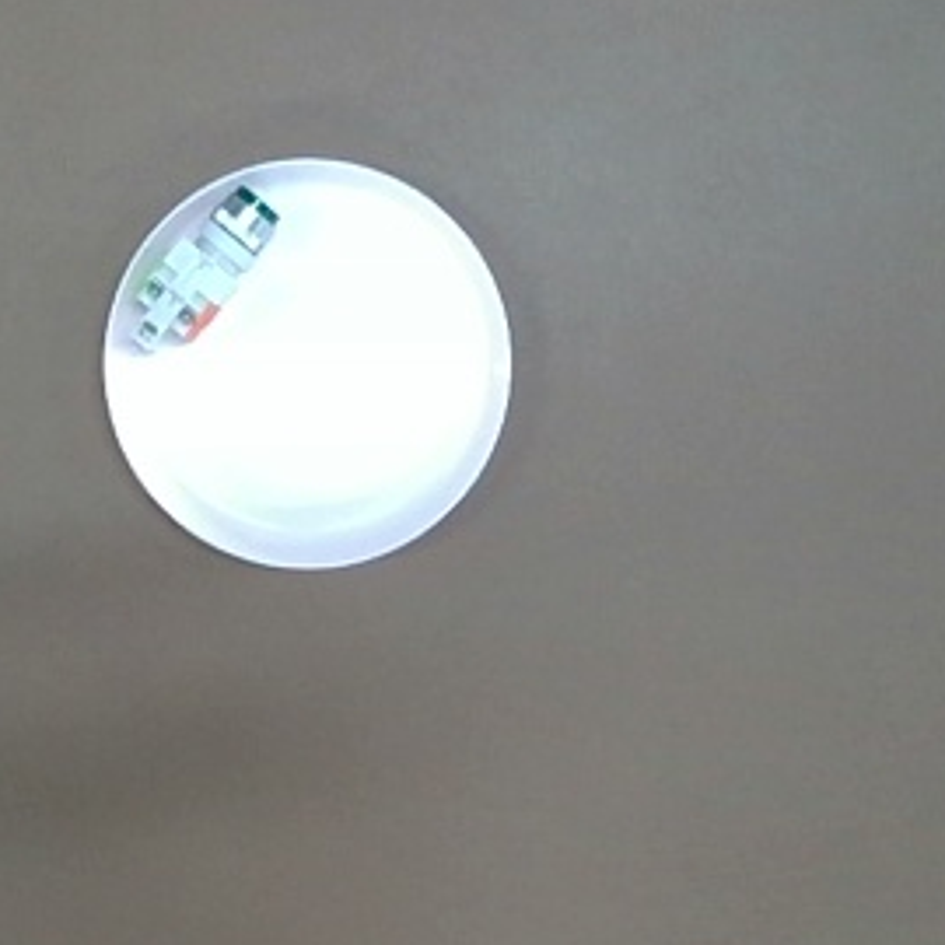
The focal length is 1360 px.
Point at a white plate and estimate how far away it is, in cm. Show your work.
Position in the image: (351, 414)
Edges: (308, 159), (308, 568)
Span in the image = 568 - 159 = 409 px
True span ≈ 18.6 cm
Depth = focal length × true span / span in the image = 1360 × 18.6 / 409 = 61.8 cm
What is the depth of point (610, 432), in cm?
63.1
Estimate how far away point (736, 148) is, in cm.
61.1
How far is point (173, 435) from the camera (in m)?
0.631
